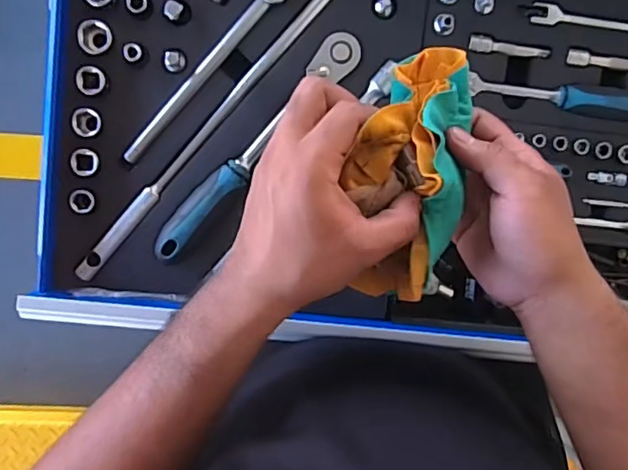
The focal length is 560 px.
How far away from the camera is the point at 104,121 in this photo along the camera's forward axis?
45.8 cm

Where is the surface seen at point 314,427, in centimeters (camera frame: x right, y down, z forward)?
(0.0, 10.9, 31.6)

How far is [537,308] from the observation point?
349mm

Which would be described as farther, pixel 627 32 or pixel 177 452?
pixel 627 32

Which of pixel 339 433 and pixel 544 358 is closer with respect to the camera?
pixel 339 433

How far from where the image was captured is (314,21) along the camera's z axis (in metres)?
0.470

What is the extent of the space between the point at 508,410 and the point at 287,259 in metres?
0.190

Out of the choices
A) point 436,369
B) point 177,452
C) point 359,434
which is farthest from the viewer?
point 436,369

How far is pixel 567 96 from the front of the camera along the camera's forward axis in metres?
0.485

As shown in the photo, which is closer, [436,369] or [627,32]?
[436,369]

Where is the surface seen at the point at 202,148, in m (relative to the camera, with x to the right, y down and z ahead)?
(-0.094, -0.073, 0.476)

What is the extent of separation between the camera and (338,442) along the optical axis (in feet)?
0.974

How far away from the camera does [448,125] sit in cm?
34.4

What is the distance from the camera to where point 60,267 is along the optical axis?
0.477 m

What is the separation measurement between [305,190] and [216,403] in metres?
0.142

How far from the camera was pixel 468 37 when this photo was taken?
47.8 cm

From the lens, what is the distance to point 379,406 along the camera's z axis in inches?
13.40

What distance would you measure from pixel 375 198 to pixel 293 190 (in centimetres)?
5.8

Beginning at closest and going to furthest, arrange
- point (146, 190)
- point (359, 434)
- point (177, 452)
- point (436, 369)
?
1. point (359, 434)
2. point (177, 452)
3. point (436, 369)
4. point (146, 190)

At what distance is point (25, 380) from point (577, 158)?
4.518 feet

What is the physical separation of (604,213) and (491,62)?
0.174m

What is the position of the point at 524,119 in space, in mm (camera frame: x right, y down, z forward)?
(183, -101, 485)

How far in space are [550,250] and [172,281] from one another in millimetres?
306
